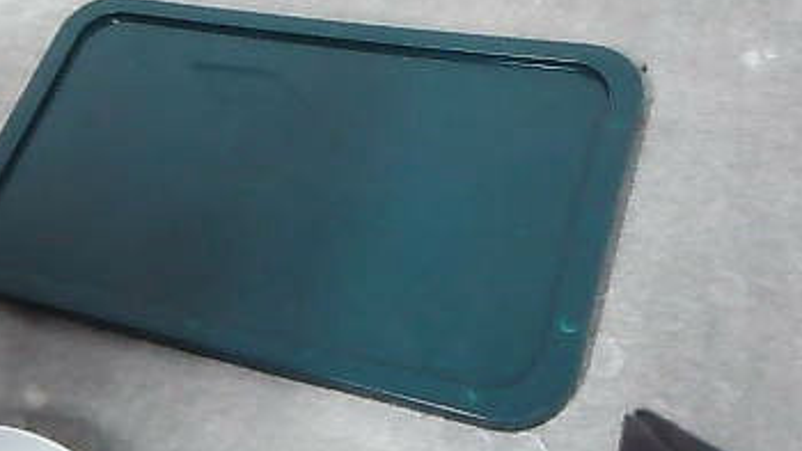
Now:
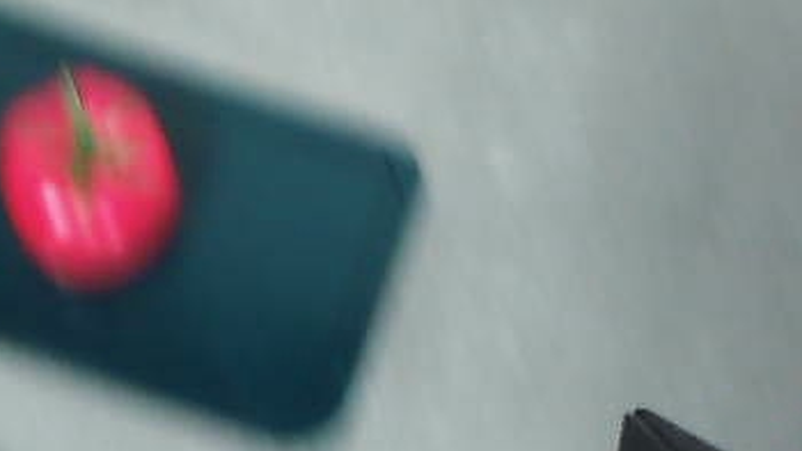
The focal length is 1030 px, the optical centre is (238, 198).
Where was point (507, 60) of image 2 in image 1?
out of view
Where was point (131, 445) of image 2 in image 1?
[308, 442]
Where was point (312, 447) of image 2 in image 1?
[543, 431]
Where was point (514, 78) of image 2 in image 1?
out of view
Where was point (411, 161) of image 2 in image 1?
[630, 72]
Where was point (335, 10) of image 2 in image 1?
out of view
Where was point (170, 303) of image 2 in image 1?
[345, 272]
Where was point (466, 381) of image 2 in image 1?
[760, 328]
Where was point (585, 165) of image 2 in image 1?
out of view
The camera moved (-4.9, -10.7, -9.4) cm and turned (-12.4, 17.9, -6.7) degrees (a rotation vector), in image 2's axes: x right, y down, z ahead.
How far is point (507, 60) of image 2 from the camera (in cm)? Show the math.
Match in image 1: out of view, so can't triangulate
Depth by eye ≈ 53.3 cm
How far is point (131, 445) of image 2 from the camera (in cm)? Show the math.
Match in image 1: (308, 442)
Lens distortion: small
With the camera's turn undone = (308, 442) rotated by (12.4, -17.9, 6.7) degrees = (-33, 205)
Shift in y = 205 - 445 = -240 px
Pixels from centre = 205 - 198 = 7 px
Depth = (focal length · move down - pixels from centre · move ahead) / shift = (1030 · (-10.7) - 7 · (-9.4)) / (-240) = (-11021 - (-65.8)) / (-240) = -10955.2 / (-240) = 45.6 cm
